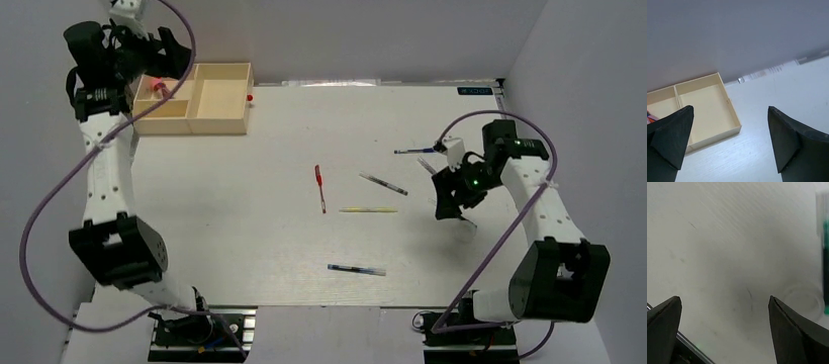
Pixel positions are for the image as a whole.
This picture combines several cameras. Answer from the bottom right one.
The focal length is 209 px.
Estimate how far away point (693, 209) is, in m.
0.256
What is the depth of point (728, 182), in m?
0.233
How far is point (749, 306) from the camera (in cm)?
28.9
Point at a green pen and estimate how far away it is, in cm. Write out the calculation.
Position in the image: (826, 270)
Endpoints: (824, 192), (824, 302)
Span in pixels = 302 - 192 = 110 px
Actual span ≈ 12.5 cm
Depth = focal length * actual span / span in pixels = 209 * 12.5 / 110 = 23.8 cm
